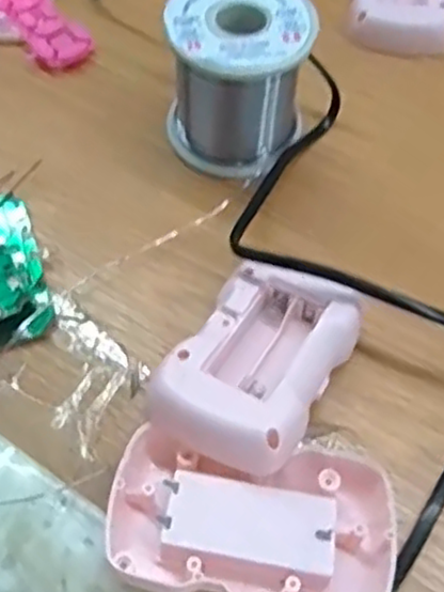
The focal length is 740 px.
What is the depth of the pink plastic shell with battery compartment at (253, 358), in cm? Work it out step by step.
Opposite edges: (303, 273), (199, 455)
Real size ≈ 7.5 cm
Size in pixels = √((303 - 199)² + (455 - 273)²) = 210 px
Distance = focal length × real size / size in pixels = 740 × 7.5 / 210 = 26.4 cm
